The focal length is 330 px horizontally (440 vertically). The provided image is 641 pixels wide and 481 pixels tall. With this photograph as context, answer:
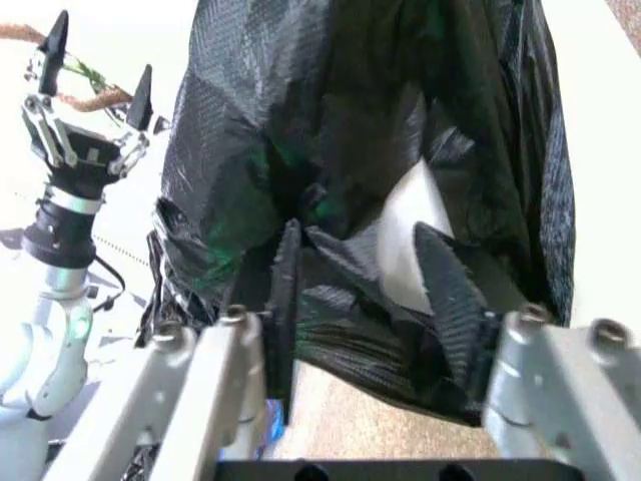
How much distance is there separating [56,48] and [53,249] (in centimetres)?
15.4

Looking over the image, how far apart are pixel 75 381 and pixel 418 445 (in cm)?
39.7

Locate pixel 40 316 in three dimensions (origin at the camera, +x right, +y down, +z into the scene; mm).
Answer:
(-296, 59, 346)

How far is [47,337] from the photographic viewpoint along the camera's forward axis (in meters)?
0.349

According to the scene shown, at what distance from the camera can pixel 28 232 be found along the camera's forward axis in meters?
0.343

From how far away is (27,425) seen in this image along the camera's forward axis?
373mm

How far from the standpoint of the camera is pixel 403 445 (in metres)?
0.364

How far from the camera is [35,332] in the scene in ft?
1.137

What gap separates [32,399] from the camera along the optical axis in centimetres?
35.1

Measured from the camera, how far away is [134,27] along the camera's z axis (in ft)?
2.256

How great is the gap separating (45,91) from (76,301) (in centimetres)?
17.0

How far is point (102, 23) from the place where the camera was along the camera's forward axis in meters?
0.703

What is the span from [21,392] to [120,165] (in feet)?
0.693

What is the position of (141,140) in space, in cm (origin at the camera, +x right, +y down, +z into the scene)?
(-21.5, -9.6, 40.0)

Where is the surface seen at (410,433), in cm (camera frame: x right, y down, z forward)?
(10.7, 16.0, 36.2)

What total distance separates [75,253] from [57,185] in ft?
0.189

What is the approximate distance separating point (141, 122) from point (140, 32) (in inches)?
16.03

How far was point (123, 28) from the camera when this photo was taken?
0.696 metres
